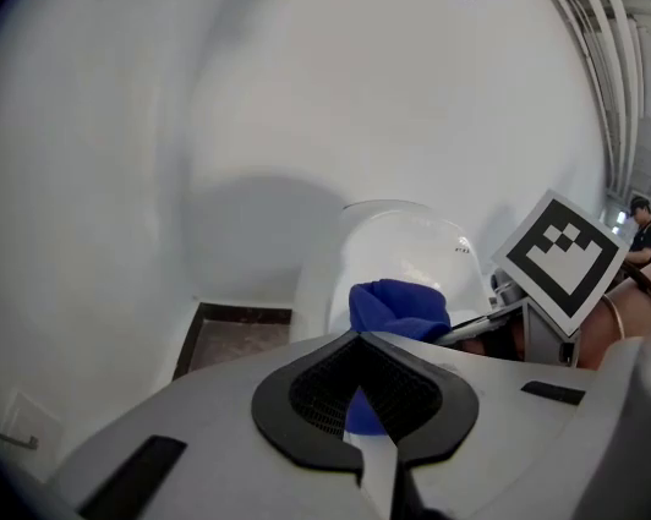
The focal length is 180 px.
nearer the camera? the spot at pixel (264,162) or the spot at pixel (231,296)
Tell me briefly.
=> The spot at pixel (264,162), it seems.
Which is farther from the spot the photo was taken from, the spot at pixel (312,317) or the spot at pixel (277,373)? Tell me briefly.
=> The spot at pixel (312,317) is more distant.
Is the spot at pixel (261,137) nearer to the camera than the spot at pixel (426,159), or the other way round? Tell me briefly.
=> The spot at pixel (261,137), it seems.
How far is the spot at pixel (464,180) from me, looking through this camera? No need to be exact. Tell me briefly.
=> Somewhere near 23 inches.
